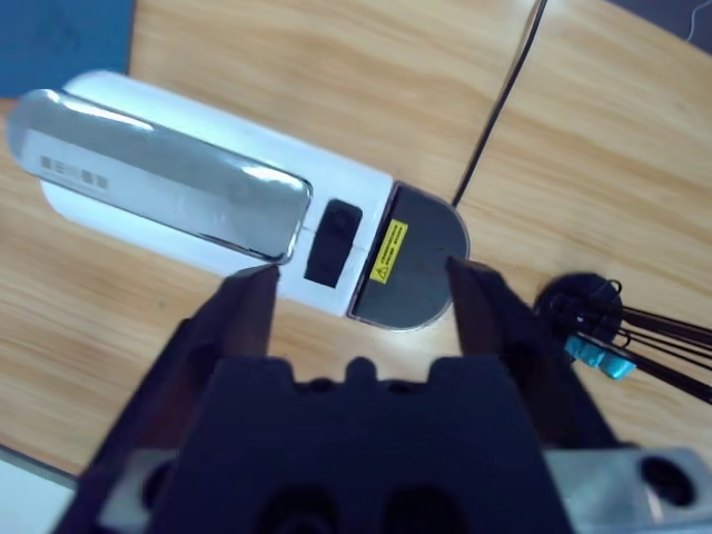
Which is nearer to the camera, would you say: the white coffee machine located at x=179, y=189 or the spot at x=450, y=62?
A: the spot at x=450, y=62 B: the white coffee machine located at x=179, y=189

B

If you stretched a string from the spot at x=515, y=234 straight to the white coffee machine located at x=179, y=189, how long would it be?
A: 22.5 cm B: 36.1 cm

B

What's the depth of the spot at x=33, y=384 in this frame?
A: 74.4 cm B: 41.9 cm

B

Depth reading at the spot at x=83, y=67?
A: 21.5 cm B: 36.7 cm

B

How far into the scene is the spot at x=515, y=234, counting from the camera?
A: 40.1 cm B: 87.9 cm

A

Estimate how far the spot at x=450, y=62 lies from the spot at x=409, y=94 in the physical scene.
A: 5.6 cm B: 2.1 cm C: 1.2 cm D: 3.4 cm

A

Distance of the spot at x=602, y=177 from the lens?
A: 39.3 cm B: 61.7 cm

A

